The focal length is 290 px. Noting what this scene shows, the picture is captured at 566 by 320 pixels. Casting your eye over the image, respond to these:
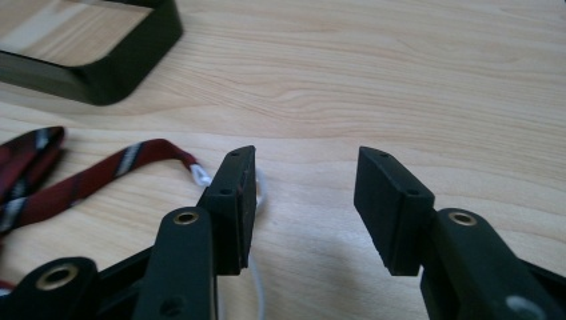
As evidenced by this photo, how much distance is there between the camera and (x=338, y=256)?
0.408ft

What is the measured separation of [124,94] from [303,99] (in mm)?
112

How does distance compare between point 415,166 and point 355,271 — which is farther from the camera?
point 415,166

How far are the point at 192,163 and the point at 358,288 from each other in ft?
0.30

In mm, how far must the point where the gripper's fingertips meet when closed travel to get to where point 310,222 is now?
31

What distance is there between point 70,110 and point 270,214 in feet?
0.48

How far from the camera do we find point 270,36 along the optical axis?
0.702 feet

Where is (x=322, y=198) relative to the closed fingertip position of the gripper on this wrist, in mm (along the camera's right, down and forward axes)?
(10, 12, 28)

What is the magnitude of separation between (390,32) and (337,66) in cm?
5.5

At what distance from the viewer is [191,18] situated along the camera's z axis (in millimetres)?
233

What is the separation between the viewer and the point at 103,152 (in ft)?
0.53

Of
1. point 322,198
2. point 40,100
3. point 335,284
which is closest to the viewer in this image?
point 335,284

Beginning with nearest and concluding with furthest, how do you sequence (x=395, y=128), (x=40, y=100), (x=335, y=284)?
(x=335, y=284) → (x=395, y=128) → (x=40, y=100)

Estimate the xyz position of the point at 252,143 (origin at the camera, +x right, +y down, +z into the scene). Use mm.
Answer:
(-16, -9, 160)

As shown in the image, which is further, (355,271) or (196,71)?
(196,71)

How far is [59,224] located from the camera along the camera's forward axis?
138mm

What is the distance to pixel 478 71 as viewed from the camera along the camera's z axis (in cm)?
18.5

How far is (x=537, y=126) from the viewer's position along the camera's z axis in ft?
0.52

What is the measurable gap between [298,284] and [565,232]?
0.391 ft

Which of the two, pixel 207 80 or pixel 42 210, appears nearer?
pixel 42 210

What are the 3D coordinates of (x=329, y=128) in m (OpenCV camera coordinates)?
(0.026, -0.017, 0.163)

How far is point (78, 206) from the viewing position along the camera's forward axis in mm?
143

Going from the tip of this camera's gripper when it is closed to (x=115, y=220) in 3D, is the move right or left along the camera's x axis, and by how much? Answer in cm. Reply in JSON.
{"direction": "left", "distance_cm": 8.9}

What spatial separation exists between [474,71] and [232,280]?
0.19m

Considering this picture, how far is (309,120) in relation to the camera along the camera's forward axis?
0.17m

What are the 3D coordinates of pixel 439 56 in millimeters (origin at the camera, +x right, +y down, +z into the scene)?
(106, -70, 194)

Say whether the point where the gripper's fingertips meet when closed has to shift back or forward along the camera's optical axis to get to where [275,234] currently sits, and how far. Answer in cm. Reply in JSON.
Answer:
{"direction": "forward", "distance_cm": 1.8}
